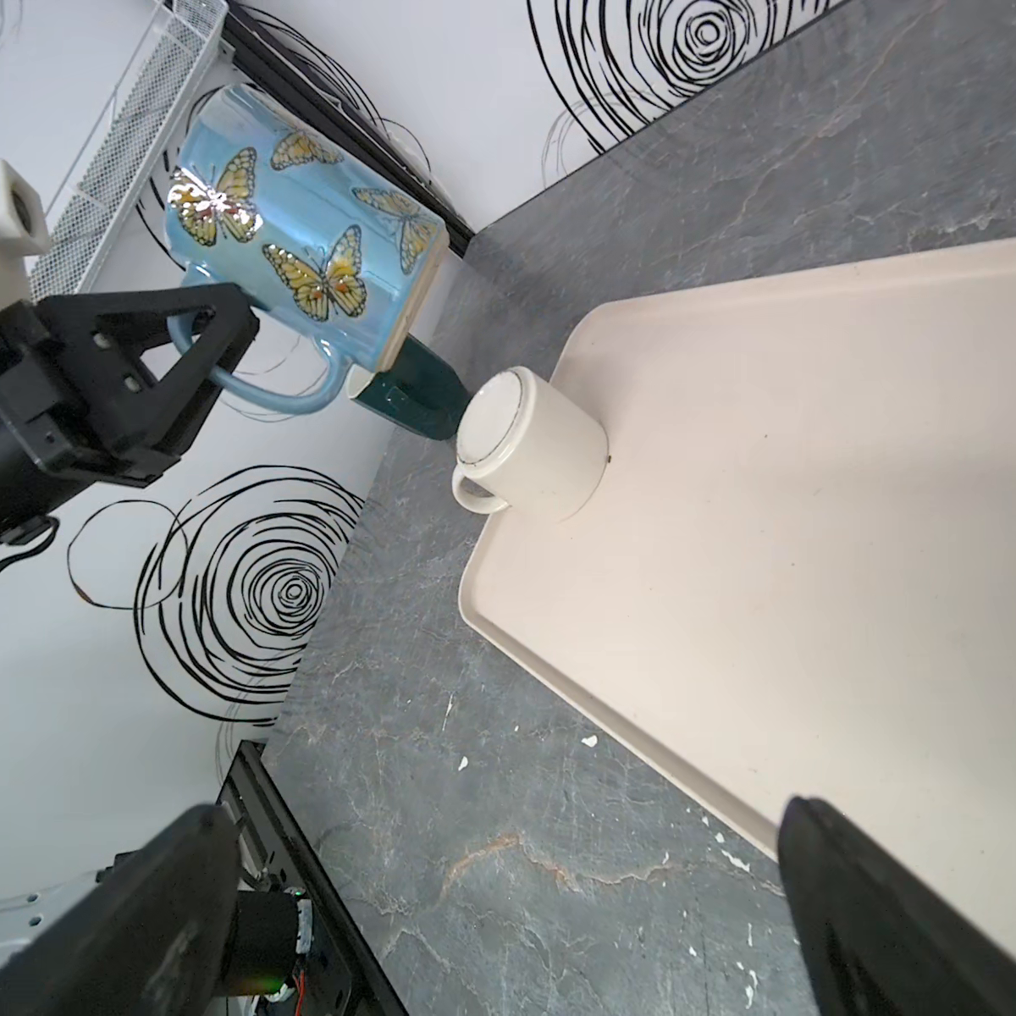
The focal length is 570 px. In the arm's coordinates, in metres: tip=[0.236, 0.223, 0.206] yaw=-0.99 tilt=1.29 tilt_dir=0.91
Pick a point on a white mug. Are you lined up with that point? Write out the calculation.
White mug: at (532, 450)
Where the gripper would land if lowered vertically: (915, 906)
Gap right in the picture ≈ -0.108 m
Gap up in the picture ≈ 0.240 m
Picture right, in the arm's axes = (cos(yaw), sin(yaw)) = (cos(-0.99), sin(-0.99)) = (0.549, -0.836)
Picture up, in the arm's axes = (-sin(yaw), cos(yaw)) = (0.836, 0.549)
Move = gap right · picture right + gap up · picture up = -0.108 · (0.549, -0.836) + 0.240 · (0.836, 0.549) = (0.141, 0.222) m
Target = tip + move = (0.236, 0.223) + (0.141, 0.222) = (0.377, 0.445) m
Distance to move = √(0.141² + 0.222²) = 0.263 m
Lined up (within 0.02 m)? 0.263 ≥ 0.02, so no
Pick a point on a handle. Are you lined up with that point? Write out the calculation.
Handle: at (182, 329)
Where the gripper would land if lowered vertically: (915, 906)
Gap right in the picture ≈ -0.145 m
Gap up in the picture ≈ 0.214 m
Picture right, in the arm's axes = (cos(yaw), sin(yaw)) = (cos(-0.99), sin(-0.99)) = (0.549, -0.836)
Picture up, in the arm's axes = (-sin(yaw), cos(yaw)) = (0.836, 0.549)
Move = gap right · picture right + gap up · picture up = -0.145 · (0.549, -0.836) + 0.214 · (0.836, 0.549) = (0.099, 0.239) m
Target = tip + move = (0.236, 0.223) + (0.099, 0.239) = (0.335, 0.462) m
Distance to move = √(0.099² + 0.239²) = 0.259 m
Lined up (within 0.02 m)? 0.259 ≥ 0.02, so no
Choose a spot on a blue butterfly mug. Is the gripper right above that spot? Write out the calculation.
Blue butterfly mug: at (289, 223)
Where the gripper would land if lowered vertically: (915, 906)
Gap right in the picture ≈ -0.084 m
Gap up in the picture ≈ 0.242 m
Picture right, in the arm's axes = (cos(yaw), sin(yaw)) = (cos(-0.99), sin(-0.99)) = (0.549, -0.836)
Picture up, in the arm's axes = (-sin(yaw), cos(yaw)) = (0.836, 0.549)
Move = gap right · picture right + gap up · picture up = -0.084 · (0.549, -0.836) + 0.242 · (0.836, 0.549) = (0.156, 0.203) m
Target = tip + move = (0.236, 0.223) + (0.156, 0.203) = (0.392, 0.426) m
Distance to move = √(0.156² + 0.203²) = 0.256 m
Lined up (within 0.02 m)? 0.256 ≥ 0.02, so no
